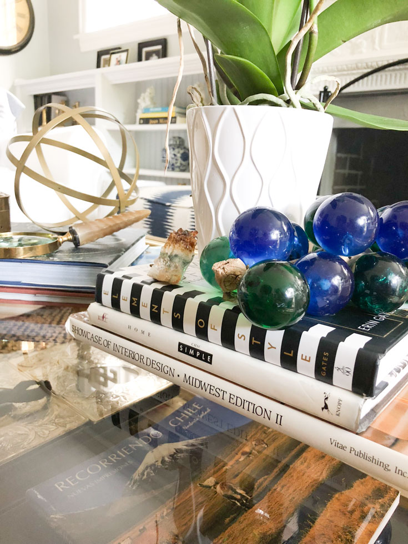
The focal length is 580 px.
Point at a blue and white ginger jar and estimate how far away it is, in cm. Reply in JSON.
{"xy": [177, 155], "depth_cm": 284.8}
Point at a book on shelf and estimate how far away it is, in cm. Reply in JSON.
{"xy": [161, 120], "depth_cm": 285.1}
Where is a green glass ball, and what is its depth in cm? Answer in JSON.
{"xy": [273, 295], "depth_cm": 47.0}
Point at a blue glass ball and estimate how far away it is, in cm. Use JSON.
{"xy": [346, 224], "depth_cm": 52.2}
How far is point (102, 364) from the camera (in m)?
0.628
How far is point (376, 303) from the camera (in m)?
0.515
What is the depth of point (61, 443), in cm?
50.7
